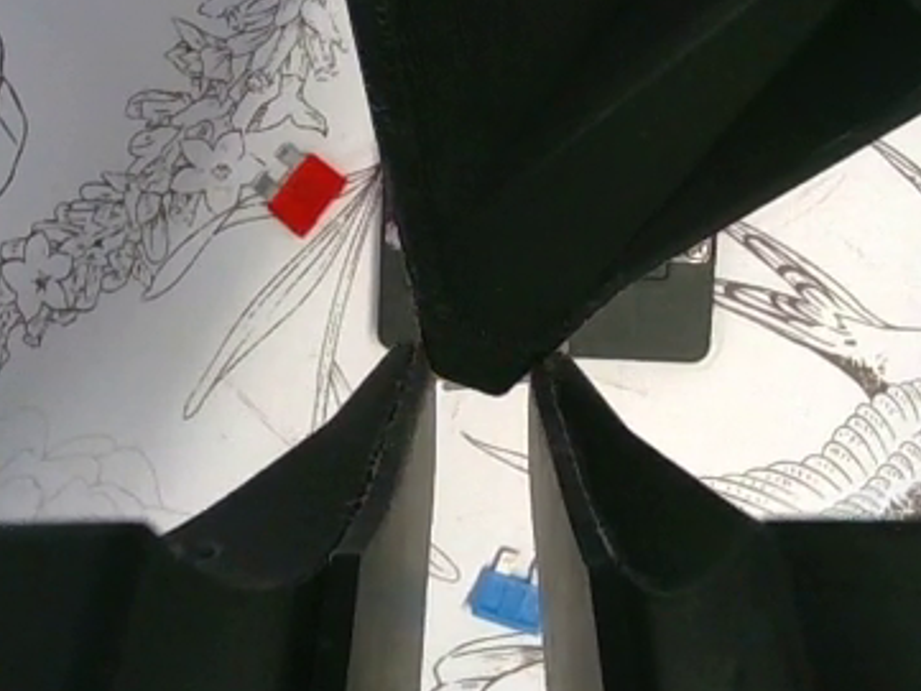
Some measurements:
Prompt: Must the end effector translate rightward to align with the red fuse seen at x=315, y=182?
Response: No.

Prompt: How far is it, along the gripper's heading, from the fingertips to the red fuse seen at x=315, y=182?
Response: 0.093 metres.

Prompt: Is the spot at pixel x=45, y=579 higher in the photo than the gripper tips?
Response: No.

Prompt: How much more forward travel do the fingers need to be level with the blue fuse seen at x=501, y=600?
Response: 0.016 metres.

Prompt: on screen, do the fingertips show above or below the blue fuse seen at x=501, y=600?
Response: Above.

